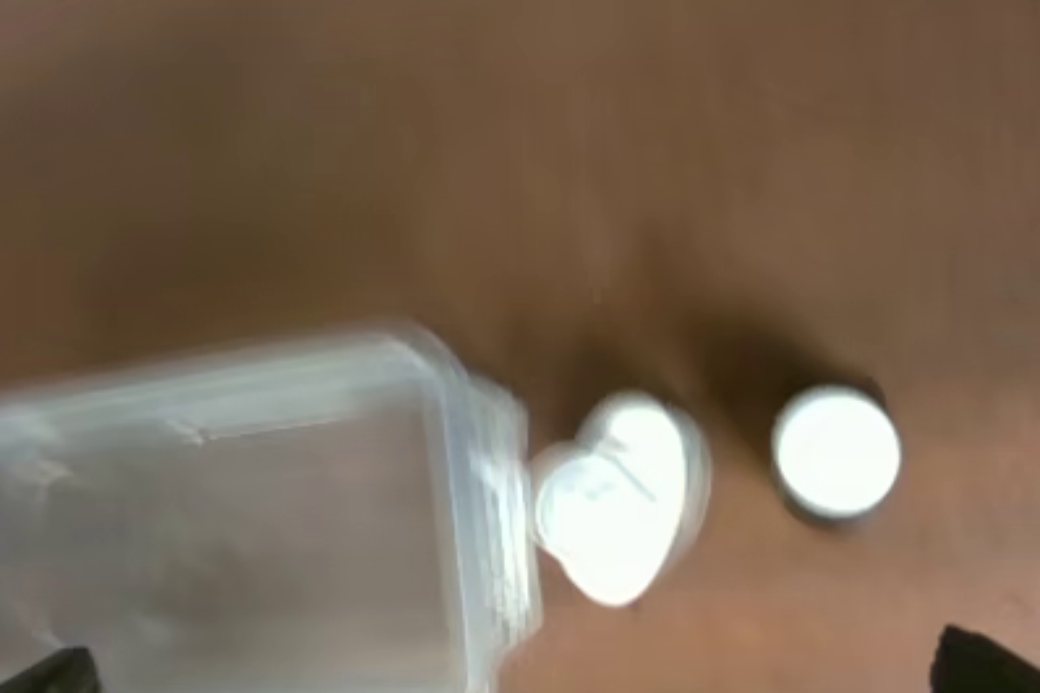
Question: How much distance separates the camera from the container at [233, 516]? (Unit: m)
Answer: The container at [233, 516] sits about 0.408 meters away.

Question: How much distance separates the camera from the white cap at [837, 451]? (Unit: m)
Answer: The white cap at [837, 451] sits about 0.216 meters away.

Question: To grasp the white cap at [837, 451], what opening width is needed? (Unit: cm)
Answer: I'd say 2.9 centimeters.

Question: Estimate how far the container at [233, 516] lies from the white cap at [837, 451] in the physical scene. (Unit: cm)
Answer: Close to 28.9 centimeters.

